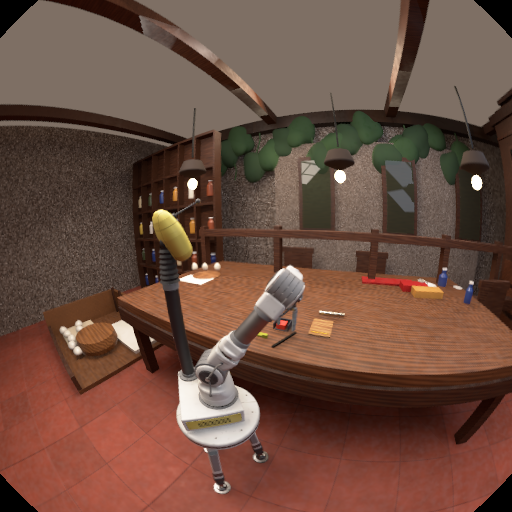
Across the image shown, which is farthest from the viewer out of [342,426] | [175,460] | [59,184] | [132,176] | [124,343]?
[132,176]

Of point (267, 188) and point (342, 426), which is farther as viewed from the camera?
point (267, 188)

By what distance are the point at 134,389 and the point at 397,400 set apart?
1.944 meters

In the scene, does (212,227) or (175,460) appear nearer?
(175,460)

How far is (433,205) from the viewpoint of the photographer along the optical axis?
2.138 meters

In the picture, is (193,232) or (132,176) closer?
(193,232)

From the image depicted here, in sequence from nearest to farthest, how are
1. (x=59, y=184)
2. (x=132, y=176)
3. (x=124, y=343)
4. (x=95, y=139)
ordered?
(x=124, y=343) → (x=59, y=184) → (x=95, y=139) → (x=132, y=176)

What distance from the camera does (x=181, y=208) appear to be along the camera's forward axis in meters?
2.929

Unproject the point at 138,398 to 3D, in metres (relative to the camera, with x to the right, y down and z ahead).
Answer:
(-0.999, 1.212, 1.215)

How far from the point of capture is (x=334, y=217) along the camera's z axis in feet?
9.279

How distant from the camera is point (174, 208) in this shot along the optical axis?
2.920 meters

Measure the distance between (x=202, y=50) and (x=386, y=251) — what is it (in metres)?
3.448

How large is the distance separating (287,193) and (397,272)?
7.108 feet

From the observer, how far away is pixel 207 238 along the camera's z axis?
2570 millimetres

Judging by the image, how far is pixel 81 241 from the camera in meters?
2.768

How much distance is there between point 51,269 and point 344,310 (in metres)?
4.242

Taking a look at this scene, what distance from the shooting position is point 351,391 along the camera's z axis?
664 mm

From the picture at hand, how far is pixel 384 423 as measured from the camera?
90.2 cm

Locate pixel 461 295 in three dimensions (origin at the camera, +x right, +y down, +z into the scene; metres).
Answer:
(1.828, 0.351, 1.109)

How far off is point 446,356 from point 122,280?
4.879 m

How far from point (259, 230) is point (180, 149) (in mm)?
1941

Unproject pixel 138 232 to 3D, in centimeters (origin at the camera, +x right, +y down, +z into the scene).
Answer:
(-239.9, -48.0, 364.0)

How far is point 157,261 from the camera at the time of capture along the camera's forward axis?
3.371 m
